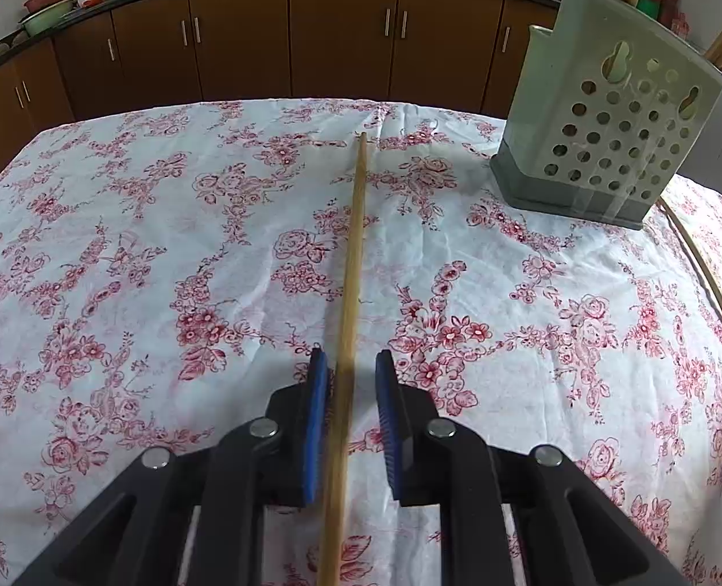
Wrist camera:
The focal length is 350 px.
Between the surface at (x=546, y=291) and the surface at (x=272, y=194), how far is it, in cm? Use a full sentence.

A straight line from the surface at (x=272, y=194) to the surface at (x=546, y=291) would be 15.8 centimetres long.

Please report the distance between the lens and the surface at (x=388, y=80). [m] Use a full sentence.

The surface at (x=388, y=80) appears at a camera distance of 1.157 metres.

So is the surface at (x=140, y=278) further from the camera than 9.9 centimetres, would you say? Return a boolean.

true

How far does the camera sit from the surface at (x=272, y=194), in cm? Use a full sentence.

The surface at (x=272, y=194) is at a depth of 19.1 centimetres.

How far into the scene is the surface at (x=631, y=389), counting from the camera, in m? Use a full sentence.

From the viewpoint of this photo, the surface at (x=631, y=389) is 0.130 metres away.

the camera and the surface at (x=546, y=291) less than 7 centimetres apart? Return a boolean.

false

